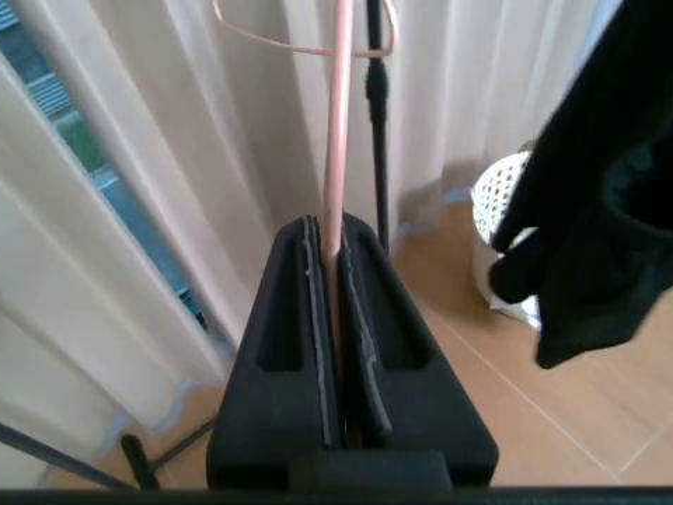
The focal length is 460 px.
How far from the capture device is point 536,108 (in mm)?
1525

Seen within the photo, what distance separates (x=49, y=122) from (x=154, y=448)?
0.91 m

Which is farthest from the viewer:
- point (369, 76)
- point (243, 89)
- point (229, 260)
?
point (229, 260)

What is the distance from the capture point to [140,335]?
1055 millimetres

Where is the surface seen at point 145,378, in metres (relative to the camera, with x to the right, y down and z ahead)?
(-0.488, 0.320, 1.116)

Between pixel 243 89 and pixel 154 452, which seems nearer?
pixel 243 89

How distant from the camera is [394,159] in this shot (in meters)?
1.24

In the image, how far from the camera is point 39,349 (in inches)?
34.23

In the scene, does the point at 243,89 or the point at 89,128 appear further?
the point at 243,89

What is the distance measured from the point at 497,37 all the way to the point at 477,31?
86 mm

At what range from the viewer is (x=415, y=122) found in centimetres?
121.6

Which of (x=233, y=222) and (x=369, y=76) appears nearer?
(x=369, y=76)

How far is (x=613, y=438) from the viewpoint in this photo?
44.20 inches

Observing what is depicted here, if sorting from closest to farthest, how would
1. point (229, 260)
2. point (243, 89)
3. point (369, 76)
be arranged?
point (369, 76), point (243, 89), point (229, 260)

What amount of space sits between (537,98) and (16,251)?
1.47 m

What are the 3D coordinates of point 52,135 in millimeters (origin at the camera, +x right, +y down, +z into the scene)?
(-438, -181, 661)

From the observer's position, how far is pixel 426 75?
1.12 metres

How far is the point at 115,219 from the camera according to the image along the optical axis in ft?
2.61

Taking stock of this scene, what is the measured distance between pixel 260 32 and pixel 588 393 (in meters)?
1.12

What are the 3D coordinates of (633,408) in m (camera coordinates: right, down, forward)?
(0.701, 0.374, 1.169)

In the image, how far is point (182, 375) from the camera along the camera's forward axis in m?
1.24

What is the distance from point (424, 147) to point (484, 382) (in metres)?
0.64

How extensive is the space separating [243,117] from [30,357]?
0.65 metres
